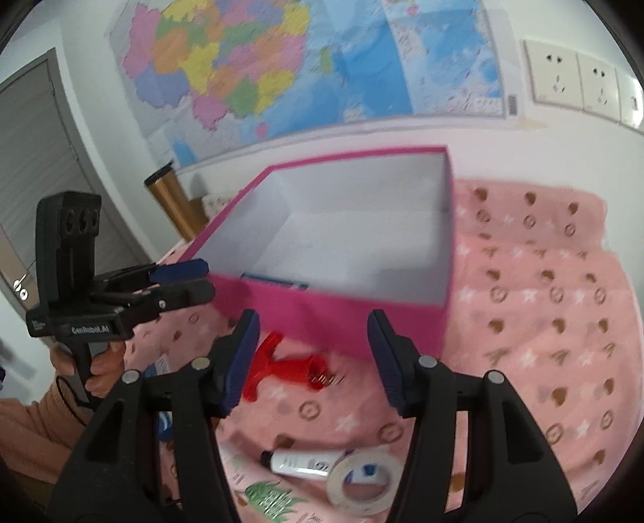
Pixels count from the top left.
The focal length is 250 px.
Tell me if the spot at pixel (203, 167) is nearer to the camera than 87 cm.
yes
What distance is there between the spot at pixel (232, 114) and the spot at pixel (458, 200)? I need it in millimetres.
432
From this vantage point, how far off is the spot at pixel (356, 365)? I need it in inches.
8.6
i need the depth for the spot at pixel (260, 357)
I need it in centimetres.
24.7
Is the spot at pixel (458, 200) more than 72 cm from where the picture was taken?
no
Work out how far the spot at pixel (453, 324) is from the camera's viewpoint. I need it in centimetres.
20.9
